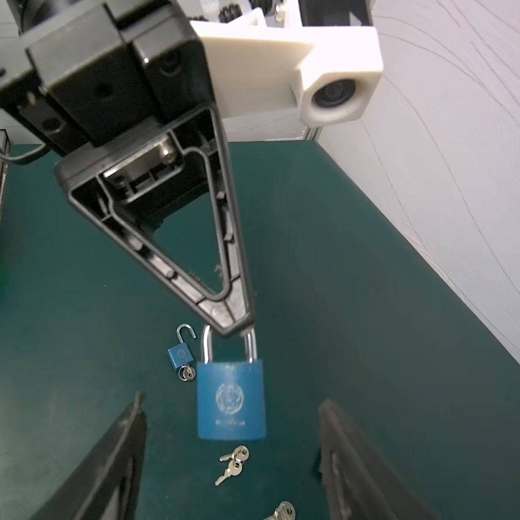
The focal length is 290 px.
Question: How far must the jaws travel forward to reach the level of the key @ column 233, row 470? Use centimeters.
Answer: 10.9 centimeters

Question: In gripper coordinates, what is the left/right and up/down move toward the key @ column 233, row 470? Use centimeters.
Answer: right by 0.2 centimeters and down by 23.1 centimeters

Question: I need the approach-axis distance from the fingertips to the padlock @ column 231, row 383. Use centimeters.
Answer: 1.0 centimeters

